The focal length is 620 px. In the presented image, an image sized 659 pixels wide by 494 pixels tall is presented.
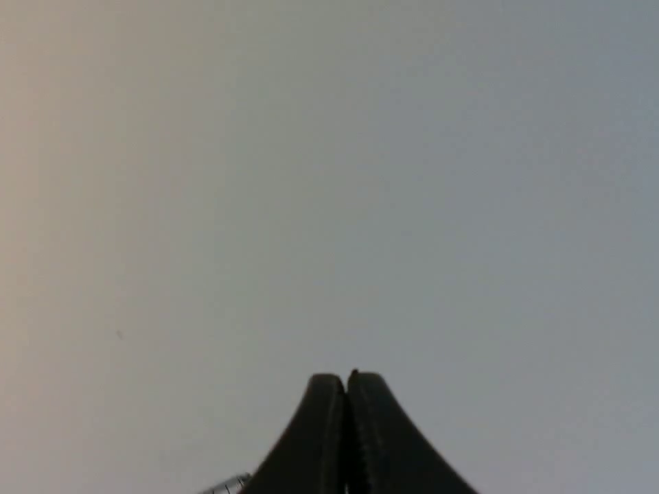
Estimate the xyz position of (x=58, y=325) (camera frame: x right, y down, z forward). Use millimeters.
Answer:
(-257, 75, 590)

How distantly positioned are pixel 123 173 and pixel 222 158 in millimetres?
95

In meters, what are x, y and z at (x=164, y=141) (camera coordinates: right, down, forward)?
(-0.152, -0.097, 0.574)

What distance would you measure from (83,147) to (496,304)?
404 mm

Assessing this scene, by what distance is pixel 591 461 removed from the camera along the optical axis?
55.9 centimetres

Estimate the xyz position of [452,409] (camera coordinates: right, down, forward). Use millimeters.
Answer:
(110, 146, 557)

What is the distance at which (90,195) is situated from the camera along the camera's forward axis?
0.583 metres

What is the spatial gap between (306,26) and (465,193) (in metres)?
0.204

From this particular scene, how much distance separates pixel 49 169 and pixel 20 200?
0.041 metres

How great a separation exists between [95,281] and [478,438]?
0.381 metres

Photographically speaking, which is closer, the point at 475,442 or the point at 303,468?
the point at 303,468

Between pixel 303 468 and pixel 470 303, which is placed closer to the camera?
pixel 303 468

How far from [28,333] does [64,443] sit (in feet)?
0.364

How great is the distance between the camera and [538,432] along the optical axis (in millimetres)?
554

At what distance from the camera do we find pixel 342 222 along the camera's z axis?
0.561 meters

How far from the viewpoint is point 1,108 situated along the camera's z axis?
1.918 ft

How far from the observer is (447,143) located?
0.550m

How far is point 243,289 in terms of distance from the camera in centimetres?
57.1

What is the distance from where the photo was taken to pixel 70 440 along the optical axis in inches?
23.29

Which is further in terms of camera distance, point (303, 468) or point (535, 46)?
point (535, 46)

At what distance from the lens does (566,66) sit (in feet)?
1.769
